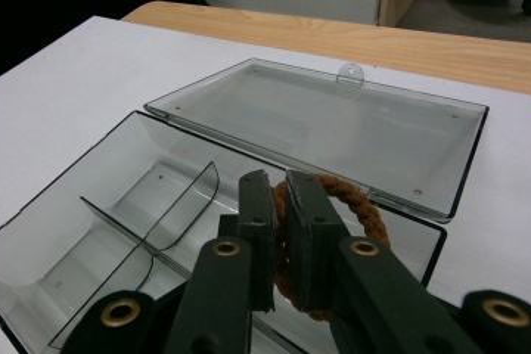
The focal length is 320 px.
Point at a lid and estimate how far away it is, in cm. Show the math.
Location: (387, 136)
Edge pixels: (199, 82), (467, 166)
Span in the image = √((467 − 199)² + (166 − 82)²) = 281 px
Actual span ≈ 18.6 cm
Depth = focal length × actual span ÷ span in the image = 320 × 18.6 ÷ 281 = 21.2 cm
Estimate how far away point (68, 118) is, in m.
0.299
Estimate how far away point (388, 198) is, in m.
0.131
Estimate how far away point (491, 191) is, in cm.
16.9
